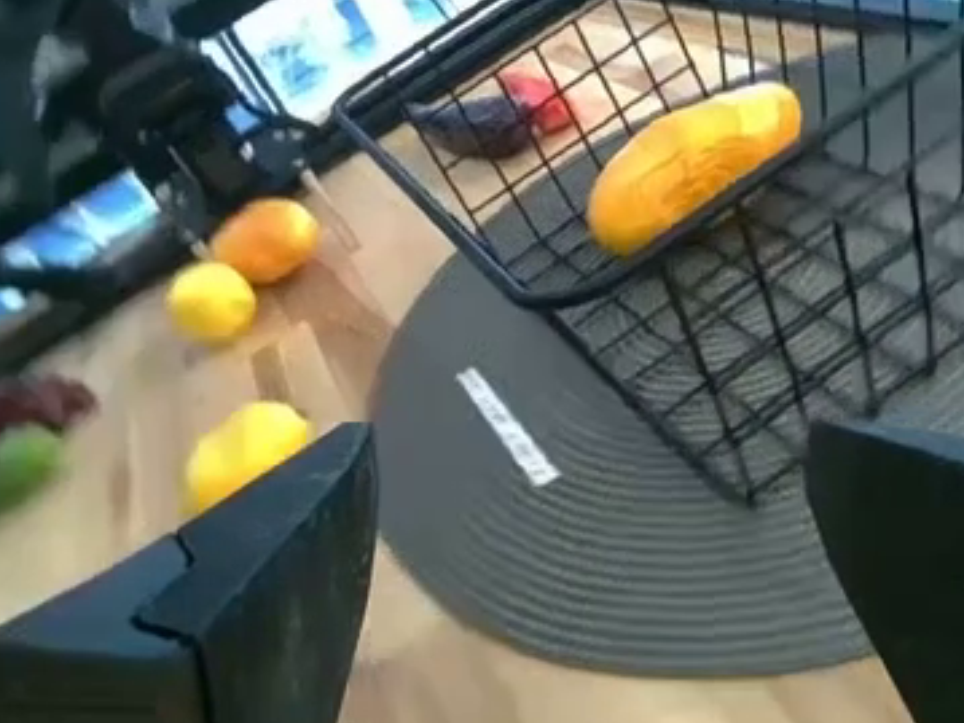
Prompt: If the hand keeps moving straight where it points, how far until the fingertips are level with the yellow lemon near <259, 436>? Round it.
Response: 25 cm.

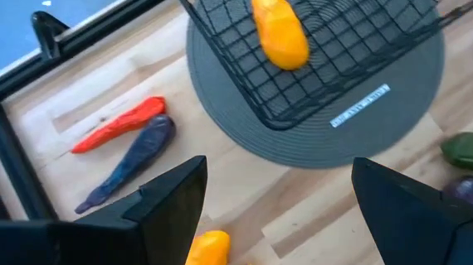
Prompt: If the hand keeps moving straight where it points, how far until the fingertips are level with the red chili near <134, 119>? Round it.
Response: 24 cm.

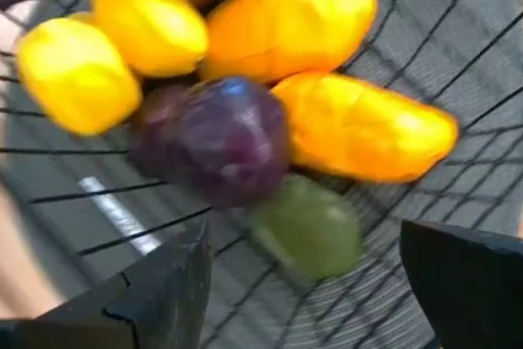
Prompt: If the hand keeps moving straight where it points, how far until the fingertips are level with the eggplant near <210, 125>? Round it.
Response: 8 cm.

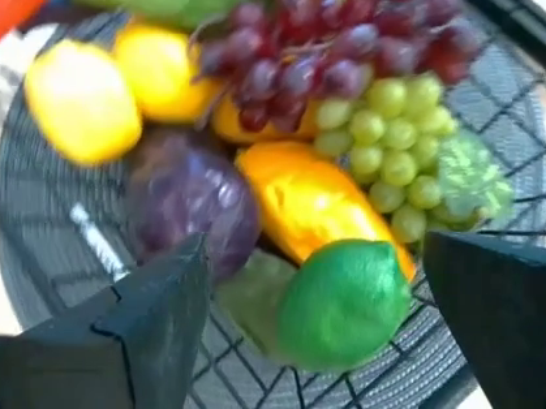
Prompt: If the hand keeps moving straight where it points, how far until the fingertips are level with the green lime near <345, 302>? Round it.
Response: 5 cm.

